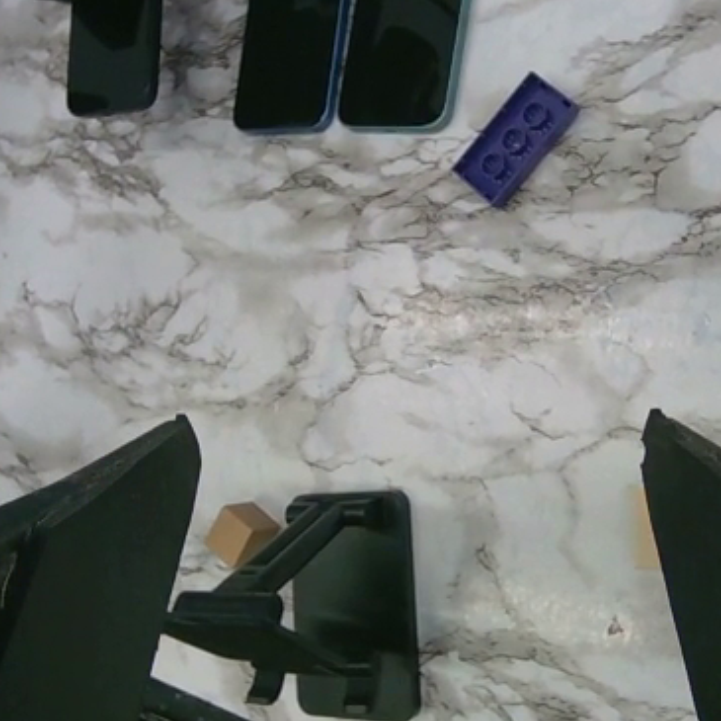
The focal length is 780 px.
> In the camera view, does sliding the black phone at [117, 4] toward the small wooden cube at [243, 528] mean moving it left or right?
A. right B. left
A
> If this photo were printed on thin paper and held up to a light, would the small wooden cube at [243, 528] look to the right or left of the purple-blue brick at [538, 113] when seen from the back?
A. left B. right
B
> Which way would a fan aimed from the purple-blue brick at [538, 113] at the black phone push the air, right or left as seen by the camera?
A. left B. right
A
